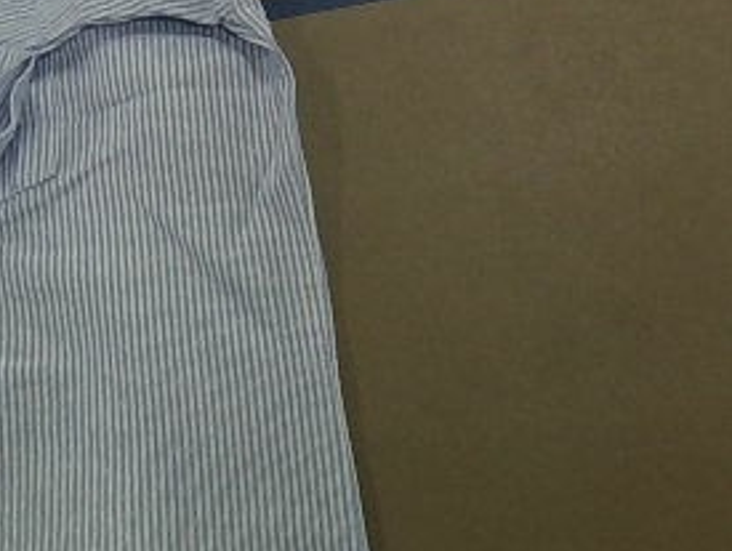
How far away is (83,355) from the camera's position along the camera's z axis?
1.222ft

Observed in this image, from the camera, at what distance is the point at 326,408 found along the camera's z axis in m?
0.359

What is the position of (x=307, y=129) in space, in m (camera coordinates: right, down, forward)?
(-0.019, -0.047, 0.403)

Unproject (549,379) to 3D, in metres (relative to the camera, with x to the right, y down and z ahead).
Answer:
(0.052, 0.030, 0.361)

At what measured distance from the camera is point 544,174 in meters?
0.389

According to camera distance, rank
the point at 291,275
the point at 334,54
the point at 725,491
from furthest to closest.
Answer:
the point at 334,54 → the point at 291,275 → the point at 725,491

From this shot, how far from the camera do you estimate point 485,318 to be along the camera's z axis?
0.370 metres

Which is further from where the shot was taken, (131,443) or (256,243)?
(256,243)

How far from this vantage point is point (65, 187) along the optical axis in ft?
1.311

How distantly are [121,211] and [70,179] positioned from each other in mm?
23

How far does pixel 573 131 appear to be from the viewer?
39.5cm

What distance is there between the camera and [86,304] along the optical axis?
378 millimetres

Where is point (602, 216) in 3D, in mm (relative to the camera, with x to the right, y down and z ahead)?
(70, -17, 382)

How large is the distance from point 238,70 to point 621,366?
157mm

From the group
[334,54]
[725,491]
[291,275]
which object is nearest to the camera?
[725,491]

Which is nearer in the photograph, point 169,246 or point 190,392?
point 190,392

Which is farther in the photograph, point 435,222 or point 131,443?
point 435,222

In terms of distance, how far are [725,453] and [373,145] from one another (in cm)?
14.1

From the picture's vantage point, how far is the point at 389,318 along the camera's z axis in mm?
372

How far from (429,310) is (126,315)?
0.302 ft

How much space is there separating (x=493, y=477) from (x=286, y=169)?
0.382ft

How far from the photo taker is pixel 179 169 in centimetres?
39.4

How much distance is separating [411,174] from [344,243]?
0.101ft
